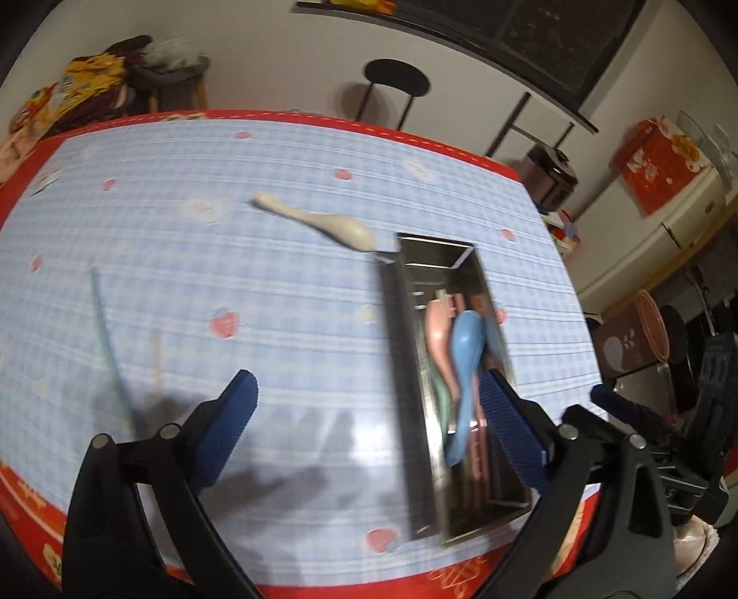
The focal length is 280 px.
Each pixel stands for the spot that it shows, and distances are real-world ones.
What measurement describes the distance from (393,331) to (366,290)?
0.05m

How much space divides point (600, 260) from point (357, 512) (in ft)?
5.85

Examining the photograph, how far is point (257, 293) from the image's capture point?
248 mm

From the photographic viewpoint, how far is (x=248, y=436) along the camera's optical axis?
186 millimetres

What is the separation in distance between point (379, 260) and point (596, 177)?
1.88 metres

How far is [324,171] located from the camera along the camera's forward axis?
358mm

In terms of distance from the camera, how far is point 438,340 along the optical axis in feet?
0.81

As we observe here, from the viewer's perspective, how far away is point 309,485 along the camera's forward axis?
0.589 ft

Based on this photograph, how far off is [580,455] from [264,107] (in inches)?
53.53

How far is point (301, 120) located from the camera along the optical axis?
1.376 feet

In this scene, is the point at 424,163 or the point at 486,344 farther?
the point at 424,163

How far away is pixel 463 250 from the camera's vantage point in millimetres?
301

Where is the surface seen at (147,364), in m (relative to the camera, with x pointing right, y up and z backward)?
(-0.191, -0.059, -0.185)

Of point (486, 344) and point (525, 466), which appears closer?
point (525, 466)

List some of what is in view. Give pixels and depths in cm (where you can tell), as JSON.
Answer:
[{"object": "blue chopstick", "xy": [105, 342]}, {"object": "tray", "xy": [392, 323], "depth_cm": 27.1}, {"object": "blue spoon", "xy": [466, 341], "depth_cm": 25.6}, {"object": "cream spoon", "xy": [323, 224], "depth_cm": 29.5}, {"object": "cream chopstick", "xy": [157, 355], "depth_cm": 19.1}]

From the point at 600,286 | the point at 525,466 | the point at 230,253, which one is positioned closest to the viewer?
the point at 525,466

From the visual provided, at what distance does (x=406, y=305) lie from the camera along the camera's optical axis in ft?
0.80

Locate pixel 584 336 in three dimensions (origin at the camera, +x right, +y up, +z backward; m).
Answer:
(0.331, -0.063, -0.343)
